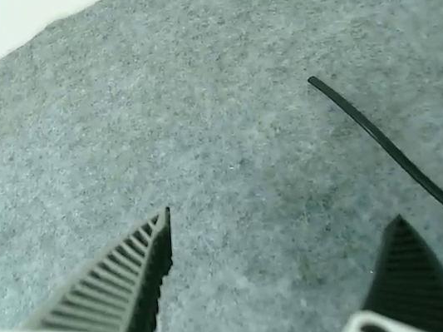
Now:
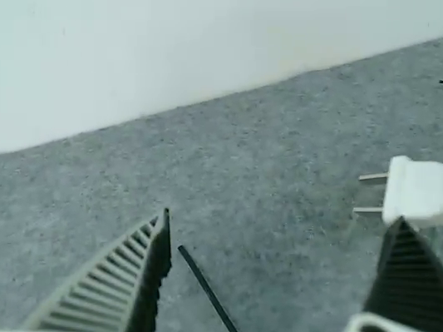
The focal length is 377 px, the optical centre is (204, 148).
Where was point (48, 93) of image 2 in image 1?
out of view
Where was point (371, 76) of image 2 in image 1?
out of view
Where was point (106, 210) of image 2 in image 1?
[200, 53]
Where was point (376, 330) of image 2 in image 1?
on the gripper
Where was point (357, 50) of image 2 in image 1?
out of view
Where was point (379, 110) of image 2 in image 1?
out of view
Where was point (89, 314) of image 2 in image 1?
on the gripper
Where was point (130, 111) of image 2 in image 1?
out of view
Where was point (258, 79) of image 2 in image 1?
out of view
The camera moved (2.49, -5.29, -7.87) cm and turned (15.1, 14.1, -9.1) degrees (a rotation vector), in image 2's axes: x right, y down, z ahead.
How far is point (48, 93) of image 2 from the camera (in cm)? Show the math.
In image 1: out of view, so can't triangulate
Depth by eye ≈ 36.3 cm
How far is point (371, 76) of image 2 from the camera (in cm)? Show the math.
In image 1: out of view, so can't triangulate
Depth by eye ≈ 39.1 cm
